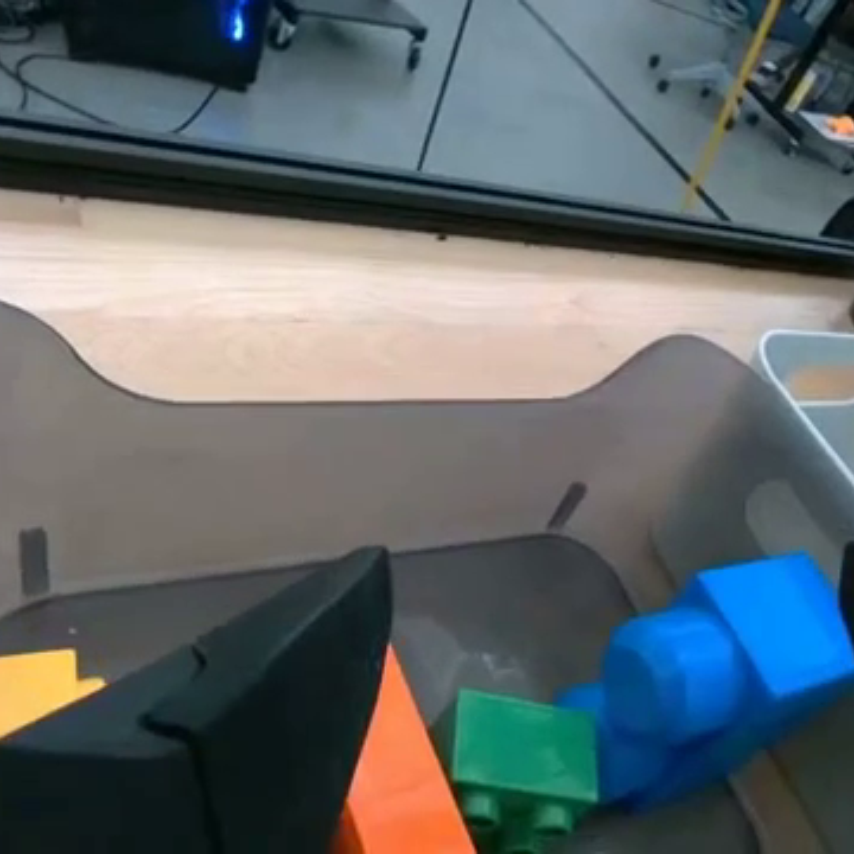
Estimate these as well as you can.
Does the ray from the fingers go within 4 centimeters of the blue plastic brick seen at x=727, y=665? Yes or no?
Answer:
no
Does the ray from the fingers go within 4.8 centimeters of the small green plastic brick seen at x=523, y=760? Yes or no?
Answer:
no
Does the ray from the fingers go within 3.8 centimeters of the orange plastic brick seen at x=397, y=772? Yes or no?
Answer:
no
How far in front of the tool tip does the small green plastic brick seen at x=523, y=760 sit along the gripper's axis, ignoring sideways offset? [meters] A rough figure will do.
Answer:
around 0.03 meters
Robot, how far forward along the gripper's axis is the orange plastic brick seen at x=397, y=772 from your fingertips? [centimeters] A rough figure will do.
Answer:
around 2 centimeters
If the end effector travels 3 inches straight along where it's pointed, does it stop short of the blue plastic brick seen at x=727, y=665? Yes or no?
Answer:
no
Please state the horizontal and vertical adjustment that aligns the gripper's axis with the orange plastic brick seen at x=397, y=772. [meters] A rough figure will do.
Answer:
0.04 meters to the left and 0.06 meters down
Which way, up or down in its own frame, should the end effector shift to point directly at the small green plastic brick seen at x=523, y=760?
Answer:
down
